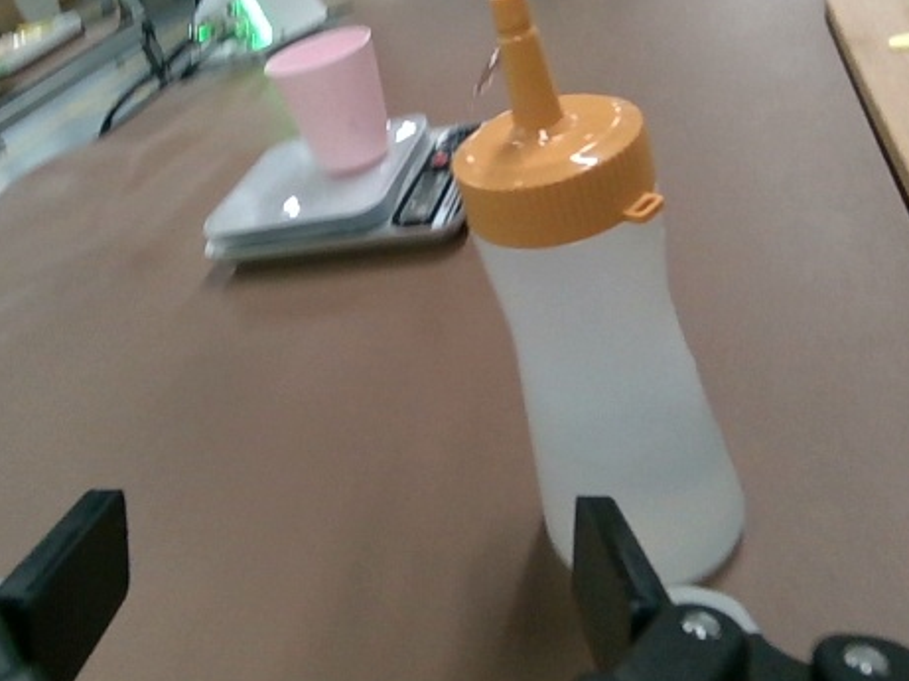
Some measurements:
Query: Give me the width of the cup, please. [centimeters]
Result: 6.4
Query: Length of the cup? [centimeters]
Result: 10.4
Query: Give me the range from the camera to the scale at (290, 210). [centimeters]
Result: 52.5
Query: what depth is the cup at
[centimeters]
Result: 49.5
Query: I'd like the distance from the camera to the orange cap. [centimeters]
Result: 18.7
